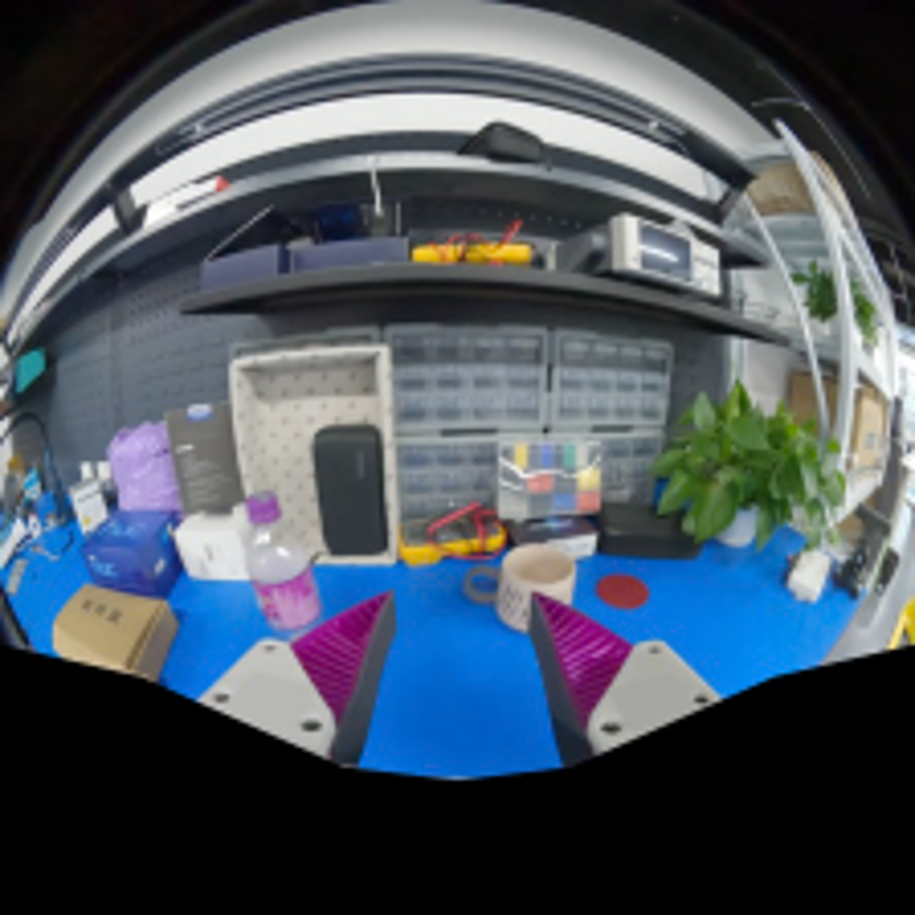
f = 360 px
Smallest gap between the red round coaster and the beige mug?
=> ~7.0 centimetres
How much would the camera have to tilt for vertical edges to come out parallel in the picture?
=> ~18 degrees
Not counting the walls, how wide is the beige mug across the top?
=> ~8.7 centimetres
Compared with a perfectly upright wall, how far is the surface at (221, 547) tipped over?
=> ~2 degrees
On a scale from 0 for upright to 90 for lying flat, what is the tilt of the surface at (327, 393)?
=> ~0 degrees
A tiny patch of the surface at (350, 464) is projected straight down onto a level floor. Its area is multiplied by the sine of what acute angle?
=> ~2 degrees
